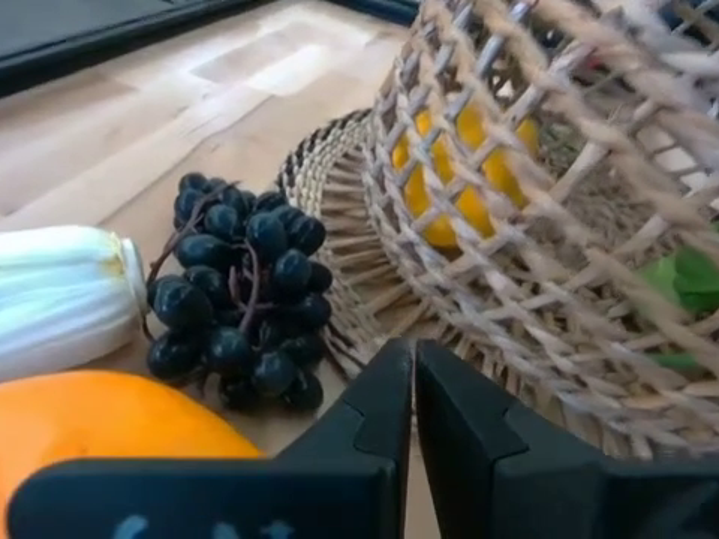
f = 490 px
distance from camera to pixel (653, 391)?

12.1 cm

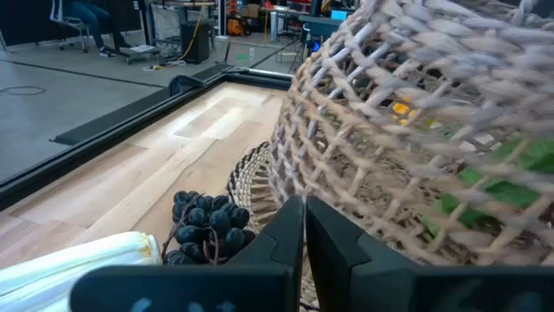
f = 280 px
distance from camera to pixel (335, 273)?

6.8 cm

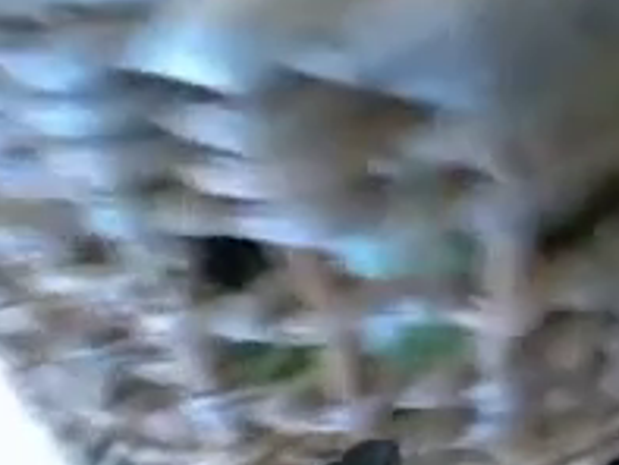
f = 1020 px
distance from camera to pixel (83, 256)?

17.5 cm

